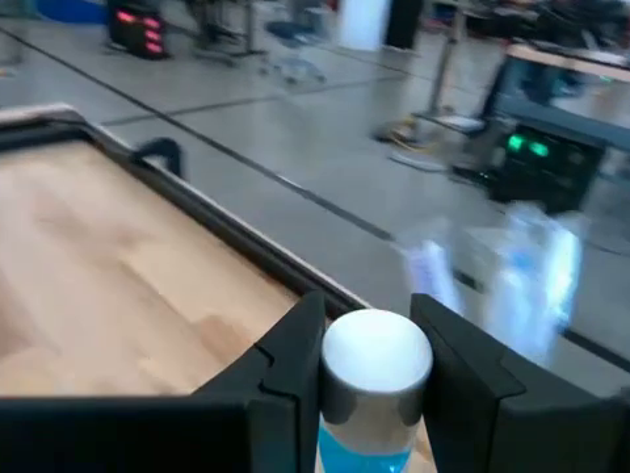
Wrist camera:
How far is the point at (180, 124) from where the picture was taken? Tell me briefly.
Answer:
About 3.06 m.
distance the point at (180, 124) and the point at (208, 62)
Tell me briefly.
Answer:
1.93 m or so.
Estimate how far the point at (425, 157) lies from the point at (344, 178) in the physical scene. Tell me briefly.
Answer:
Best guess: 0.81 m.
